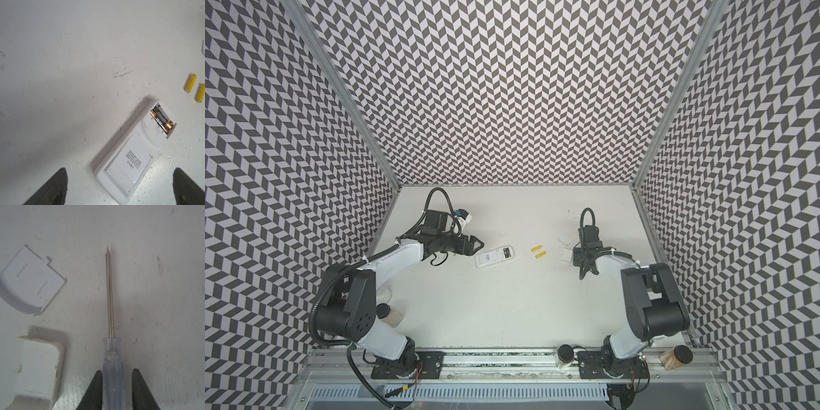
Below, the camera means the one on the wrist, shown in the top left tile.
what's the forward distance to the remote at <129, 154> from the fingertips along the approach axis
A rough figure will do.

0.06m.

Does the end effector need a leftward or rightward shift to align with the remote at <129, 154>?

Right.

